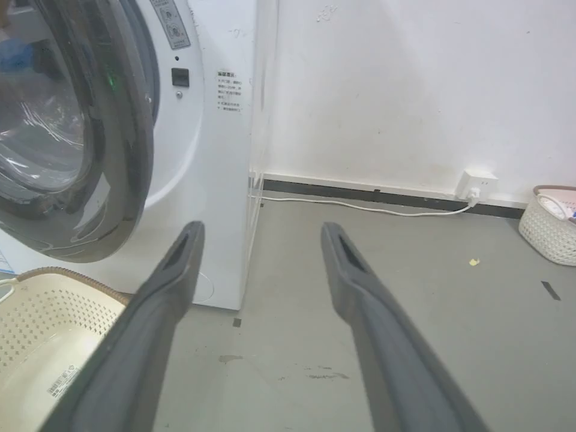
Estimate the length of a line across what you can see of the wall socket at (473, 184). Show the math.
True span ≈ 11.8 cm
Endpoints: (459, 182), (495, 189)
Span in the image = √((495 - 459)² + (189 - 182)²) = 37 px
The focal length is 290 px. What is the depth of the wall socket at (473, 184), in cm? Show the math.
Distance = focal length · true span / span in the image = 290 · 11.8 / 37 = 92.5 cm
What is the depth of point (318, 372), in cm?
56.5
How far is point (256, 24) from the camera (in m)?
0.321
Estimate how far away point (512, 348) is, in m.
0.615
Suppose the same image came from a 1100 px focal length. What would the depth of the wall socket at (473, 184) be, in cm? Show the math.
Distance = focal length · true span / span in the image = 1100 · 11.8 / 37 = 350.8 cm
